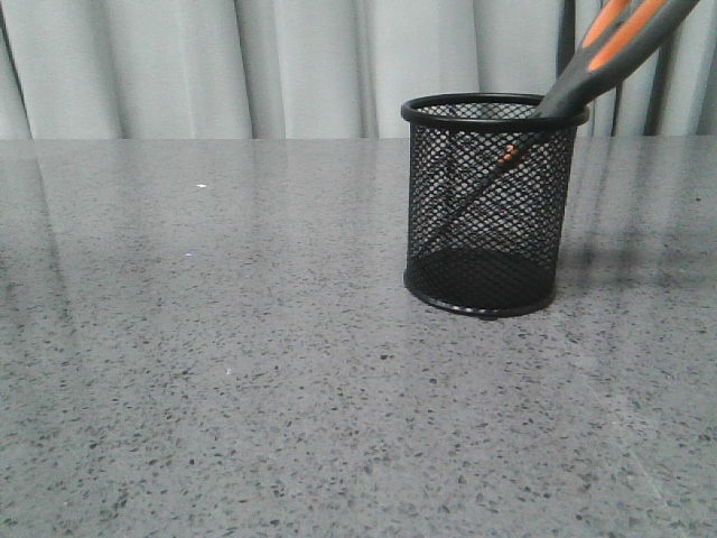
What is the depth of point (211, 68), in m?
0.638
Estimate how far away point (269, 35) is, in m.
0.663
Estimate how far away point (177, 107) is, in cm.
69.9
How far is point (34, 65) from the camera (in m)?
0.635
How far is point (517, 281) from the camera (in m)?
0.264
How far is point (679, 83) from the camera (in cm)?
66.3
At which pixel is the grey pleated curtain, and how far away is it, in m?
(71, 70), 0.637 m
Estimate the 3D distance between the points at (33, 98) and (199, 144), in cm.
19.8
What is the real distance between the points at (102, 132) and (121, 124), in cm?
3.3
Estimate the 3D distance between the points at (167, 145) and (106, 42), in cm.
13.4
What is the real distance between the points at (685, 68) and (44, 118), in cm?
76.4
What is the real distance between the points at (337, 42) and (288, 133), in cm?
12.2
